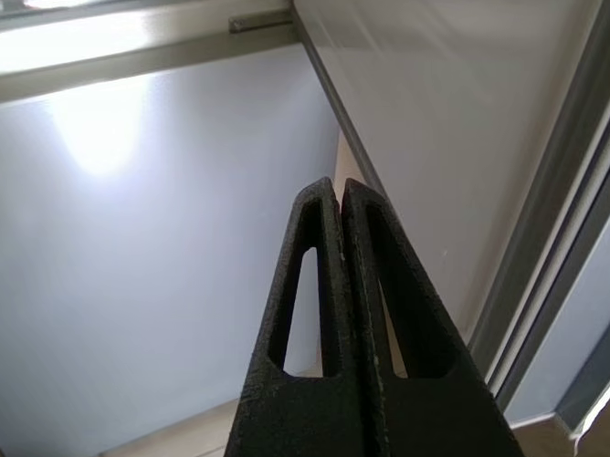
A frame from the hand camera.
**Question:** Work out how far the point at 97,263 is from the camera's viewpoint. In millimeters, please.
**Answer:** 830 mm

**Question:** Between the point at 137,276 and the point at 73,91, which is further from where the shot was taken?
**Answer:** the point at 137,276

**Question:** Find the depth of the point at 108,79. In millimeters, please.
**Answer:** 669 mm

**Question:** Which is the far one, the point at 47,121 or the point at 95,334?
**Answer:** the point at 95,334

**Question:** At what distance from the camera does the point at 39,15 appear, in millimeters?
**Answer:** 667 mm

